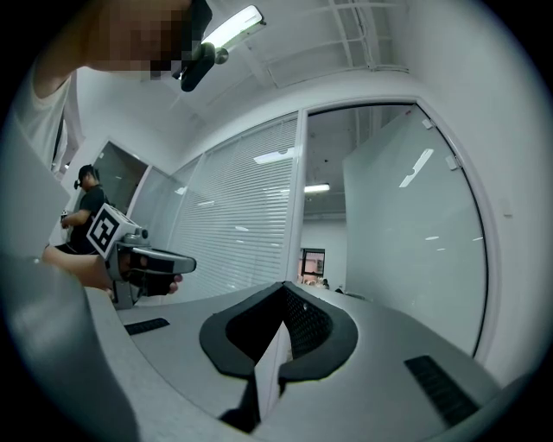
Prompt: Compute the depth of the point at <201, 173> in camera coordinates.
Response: About 44.8in.

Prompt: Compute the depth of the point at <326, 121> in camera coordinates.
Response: About 67.9in.

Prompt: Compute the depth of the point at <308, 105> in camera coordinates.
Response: About 30.3in.

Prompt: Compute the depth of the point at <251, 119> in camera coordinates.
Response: About 41.9in.

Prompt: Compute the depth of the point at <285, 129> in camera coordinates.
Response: About 31.1in.

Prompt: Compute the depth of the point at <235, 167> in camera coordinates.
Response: About 34.7in.

